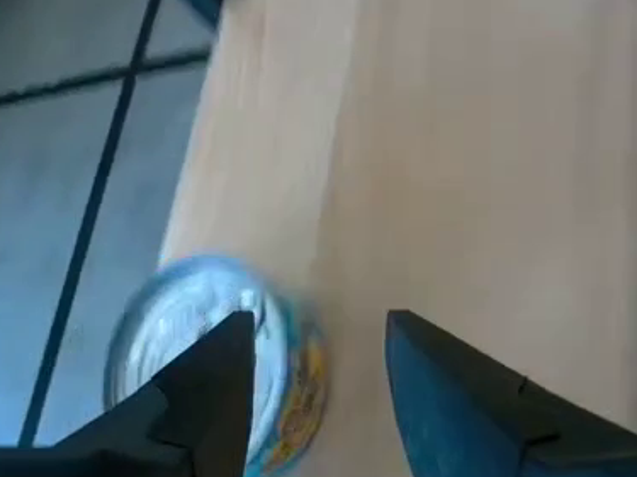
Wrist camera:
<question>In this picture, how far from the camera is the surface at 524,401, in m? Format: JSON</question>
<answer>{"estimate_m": 0.071}</answer>
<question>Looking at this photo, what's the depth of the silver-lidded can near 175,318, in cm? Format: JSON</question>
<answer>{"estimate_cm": 20.4}</answer>
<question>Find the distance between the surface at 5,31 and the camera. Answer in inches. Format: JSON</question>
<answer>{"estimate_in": 101.7}</answer>
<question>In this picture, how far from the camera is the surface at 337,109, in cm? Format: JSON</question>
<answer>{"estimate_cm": 24.1}</answer>
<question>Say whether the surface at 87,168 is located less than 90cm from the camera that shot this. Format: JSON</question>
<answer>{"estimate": false}</answer>
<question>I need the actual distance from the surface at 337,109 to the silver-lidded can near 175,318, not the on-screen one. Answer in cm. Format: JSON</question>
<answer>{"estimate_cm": 11.2}</answer>
